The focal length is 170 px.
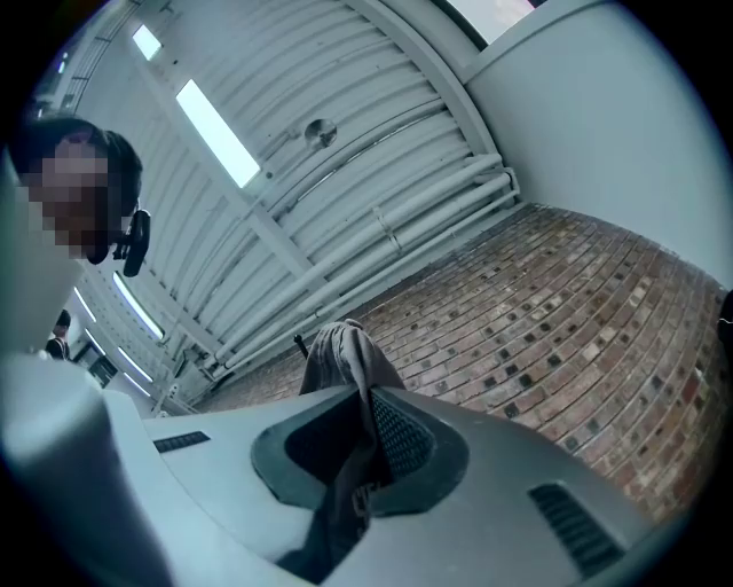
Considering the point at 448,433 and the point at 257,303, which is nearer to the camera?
the point at 448,433

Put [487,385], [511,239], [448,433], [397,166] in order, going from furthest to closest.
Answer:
[397,166] > [511,239] > [487,385] > [448,433]

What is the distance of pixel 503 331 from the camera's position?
1.835ft

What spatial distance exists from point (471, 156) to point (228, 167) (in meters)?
1.906

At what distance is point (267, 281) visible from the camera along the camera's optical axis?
1.620 meters

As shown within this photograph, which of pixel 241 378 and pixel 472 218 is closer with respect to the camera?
pixel 472 218

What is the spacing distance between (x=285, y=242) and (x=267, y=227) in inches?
7.62

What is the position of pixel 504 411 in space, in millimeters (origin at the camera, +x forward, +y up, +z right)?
(379, -341, 412)

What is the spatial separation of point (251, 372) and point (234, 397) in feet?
1.204

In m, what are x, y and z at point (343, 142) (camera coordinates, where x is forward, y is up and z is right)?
(1.058, 1.181, -0.182)

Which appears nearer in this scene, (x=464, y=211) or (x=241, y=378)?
(x=464, y=211)

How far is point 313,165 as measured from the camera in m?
1.124

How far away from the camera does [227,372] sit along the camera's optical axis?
1716mm

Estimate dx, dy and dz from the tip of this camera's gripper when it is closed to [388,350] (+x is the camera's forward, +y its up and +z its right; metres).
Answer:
(0.754, -0.220, 0.120)

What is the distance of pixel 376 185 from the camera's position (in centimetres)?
126.4

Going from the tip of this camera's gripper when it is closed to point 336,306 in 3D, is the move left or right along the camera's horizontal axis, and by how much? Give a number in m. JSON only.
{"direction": "left", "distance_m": 0.237}

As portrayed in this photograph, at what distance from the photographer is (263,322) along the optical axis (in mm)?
1678

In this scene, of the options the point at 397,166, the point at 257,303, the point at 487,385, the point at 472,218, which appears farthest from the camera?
the point at 257,303

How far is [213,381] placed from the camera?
6.136 ft

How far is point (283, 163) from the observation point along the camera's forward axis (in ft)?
3.550

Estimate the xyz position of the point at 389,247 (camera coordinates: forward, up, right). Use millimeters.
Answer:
(1131, 337, 156)

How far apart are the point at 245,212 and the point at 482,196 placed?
1.704 metres

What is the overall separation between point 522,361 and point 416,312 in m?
0.578

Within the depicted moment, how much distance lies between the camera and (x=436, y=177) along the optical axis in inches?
48.68

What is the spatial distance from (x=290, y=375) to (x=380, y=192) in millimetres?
1637

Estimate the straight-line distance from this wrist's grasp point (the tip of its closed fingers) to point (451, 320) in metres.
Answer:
0.772

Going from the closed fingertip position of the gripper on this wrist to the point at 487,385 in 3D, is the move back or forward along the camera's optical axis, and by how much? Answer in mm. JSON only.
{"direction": "forward", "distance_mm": 362}
